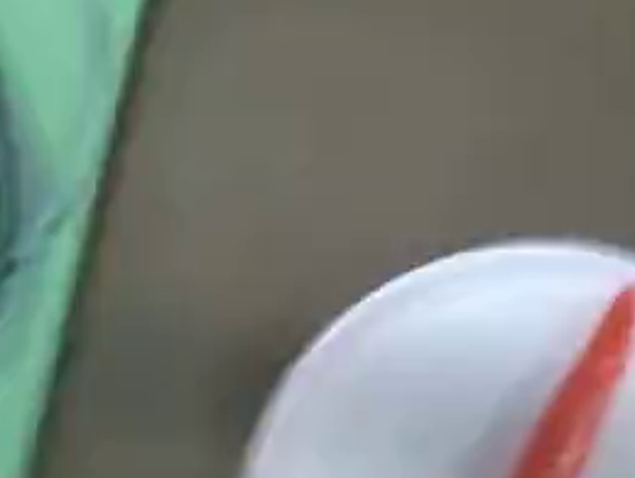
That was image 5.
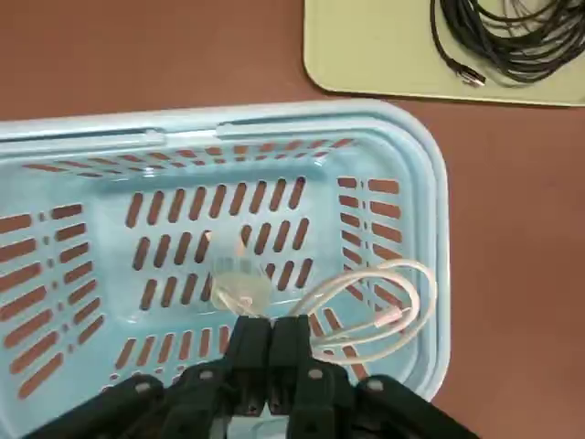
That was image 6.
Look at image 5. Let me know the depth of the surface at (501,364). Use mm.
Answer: 301 millimetres
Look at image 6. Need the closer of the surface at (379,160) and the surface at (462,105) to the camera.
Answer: the surface at (379,160)
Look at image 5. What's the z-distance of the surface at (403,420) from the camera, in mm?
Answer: 303 millimetres
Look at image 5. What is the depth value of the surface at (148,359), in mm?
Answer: 319 millimetres
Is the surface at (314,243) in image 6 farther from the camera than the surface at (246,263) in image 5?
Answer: yes
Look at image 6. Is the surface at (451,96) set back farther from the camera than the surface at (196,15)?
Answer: yes
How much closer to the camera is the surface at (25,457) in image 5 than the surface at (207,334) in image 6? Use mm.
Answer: 63 millimetres
